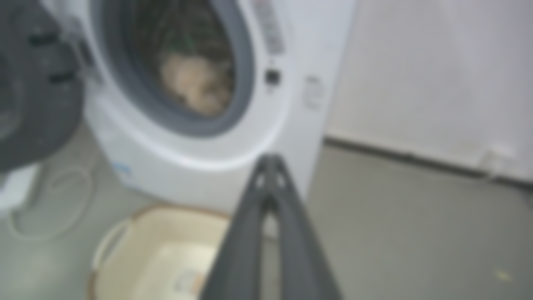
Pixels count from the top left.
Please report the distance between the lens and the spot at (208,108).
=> 469 mm
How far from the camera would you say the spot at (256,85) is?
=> 339 mm
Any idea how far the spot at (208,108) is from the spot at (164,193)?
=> 334 mm
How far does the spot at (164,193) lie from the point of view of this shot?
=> 628 mm
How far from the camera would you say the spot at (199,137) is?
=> 459 mm
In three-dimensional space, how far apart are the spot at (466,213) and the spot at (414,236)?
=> 256 mm
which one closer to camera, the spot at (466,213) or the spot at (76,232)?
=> the spot at (76,232)
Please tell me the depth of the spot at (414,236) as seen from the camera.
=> 628 mm
